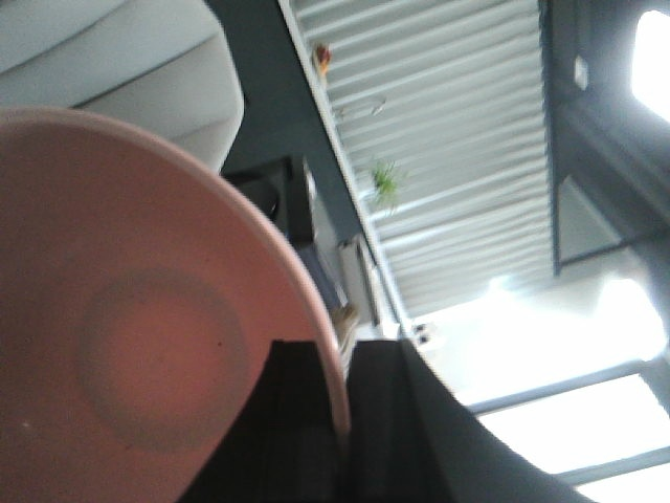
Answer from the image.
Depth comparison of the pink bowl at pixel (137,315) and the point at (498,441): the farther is the pink bowl at pixel (137,315).
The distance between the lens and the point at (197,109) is 107 centimeters.
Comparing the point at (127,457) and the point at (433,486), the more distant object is the point at (127,457).
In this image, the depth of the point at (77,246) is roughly 16 centimeters.
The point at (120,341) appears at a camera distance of 17 centimeters.
